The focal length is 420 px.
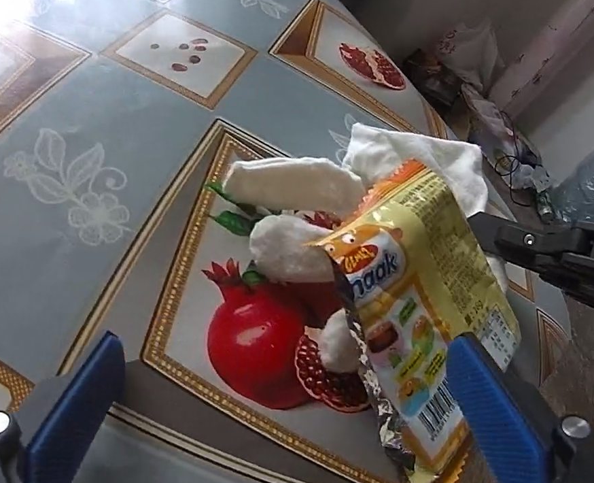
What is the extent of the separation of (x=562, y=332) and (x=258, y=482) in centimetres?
21.5

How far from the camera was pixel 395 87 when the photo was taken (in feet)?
0.927

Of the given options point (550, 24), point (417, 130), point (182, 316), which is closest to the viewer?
point (182, 316)

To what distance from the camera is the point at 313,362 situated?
144mm

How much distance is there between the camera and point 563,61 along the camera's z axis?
1.223 m

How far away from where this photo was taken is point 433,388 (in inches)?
5.24

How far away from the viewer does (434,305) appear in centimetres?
13.7

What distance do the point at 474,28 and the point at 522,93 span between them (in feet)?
1.043

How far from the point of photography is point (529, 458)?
0.065 meters

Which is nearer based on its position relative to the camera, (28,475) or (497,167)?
(28,475)

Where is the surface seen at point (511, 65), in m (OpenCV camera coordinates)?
(0.831, -0.664, 1.355)

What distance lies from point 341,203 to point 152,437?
112 mm

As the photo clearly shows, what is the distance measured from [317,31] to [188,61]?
12.2 cm

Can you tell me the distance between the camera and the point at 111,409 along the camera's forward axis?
0.350ft

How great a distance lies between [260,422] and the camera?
0.408 ft

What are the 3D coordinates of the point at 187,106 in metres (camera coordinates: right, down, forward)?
(-0.051, -0.063, 0.184)

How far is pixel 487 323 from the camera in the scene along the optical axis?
15.2 cm

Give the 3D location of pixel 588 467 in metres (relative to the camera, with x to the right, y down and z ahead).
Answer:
(0.054, 0.042, 0.055)

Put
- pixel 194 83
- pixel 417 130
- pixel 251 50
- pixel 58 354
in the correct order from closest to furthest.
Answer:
pixel 58 354 < pixel 194 83 < pixel 251 50 < pixel 417 130

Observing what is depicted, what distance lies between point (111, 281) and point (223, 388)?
50mm

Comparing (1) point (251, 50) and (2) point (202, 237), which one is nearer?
(2) point (202, 237)

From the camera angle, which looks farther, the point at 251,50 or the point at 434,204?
the point at 251,50

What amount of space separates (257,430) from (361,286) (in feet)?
0.184
